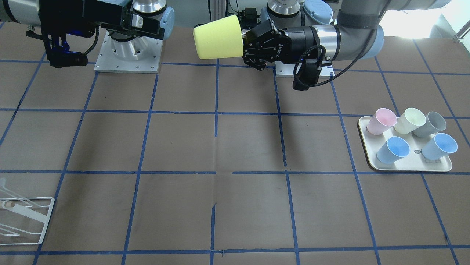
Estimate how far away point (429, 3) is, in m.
0.504
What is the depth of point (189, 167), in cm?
86.0
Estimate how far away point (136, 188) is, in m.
0.808
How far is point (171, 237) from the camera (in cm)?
74.4
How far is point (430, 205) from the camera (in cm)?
83.0
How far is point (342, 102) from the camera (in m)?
1.027
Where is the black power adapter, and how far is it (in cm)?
(249, 14), 223.1 cm
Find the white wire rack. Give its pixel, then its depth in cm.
(24, 221), 74.4 cm
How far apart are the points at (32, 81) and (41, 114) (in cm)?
17.0
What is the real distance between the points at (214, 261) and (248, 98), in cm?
58.7
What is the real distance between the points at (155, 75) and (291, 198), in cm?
71.2
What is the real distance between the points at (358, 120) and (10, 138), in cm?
124.6
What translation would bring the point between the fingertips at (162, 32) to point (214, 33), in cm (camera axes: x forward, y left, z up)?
0.7, -9.1, 0.2
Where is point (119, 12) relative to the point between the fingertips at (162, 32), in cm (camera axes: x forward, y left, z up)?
-8.8, 3.7, -0.7
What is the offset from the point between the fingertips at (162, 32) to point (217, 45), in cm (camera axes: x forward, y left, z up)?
1.6, -9.7, -1.8
